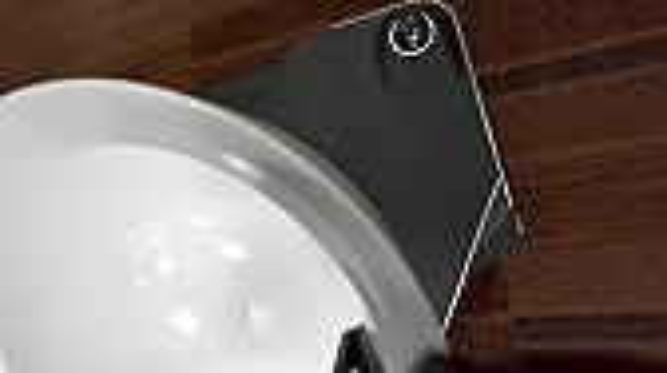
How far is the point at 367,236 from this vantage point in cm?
12.4

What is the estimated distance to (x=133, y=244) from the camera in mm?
157

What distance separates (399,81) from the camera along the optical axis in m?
0.42

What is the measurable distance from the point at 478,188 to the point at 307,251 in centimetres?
28.4

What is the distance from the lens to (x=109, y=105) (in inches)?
5.10

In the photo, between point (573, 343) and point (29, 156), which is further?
point (573, 343)

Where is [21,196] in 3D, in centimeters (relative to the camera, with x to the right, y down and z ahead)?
(-13.0, 0.4, 14.9)

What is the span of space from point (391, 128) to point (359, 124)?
1.58 inches

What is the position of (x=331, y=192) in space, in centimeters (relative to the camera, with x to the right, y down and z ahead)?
(0.0, 0.2, 12.3)

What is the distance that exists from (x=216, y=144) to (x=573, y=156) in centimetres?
64.0

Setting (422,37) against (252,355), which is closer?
(252,355)

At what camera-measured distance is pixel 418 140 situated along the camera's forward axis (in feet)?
1.36

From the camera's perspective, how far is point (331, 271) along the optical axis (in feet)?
0.49

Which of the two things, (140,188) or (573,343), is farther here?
(573,343)

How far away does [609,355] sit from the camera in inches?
22.29

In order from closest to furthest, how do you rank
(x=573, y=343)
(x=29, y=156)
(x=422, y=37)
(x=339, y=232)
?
(x=339, y=232) → (x=29, y=156) → (x=422, y=37) → (x=573, y=343)

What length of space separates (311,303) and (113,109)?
109mm

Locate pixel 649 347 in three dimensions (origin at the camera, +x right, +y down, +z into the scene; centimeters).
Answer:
(48.7, 24.8, 55.1)

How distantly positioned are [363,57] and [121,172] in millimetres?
355

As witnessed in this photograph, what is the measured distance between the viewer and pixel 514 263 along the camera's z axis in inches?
24.09

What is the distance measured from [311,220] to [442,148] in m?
0.32

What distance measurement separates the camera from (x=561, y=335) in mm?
588

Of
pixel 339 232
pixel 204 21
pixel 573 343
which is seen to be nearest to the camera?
pixel 339 232
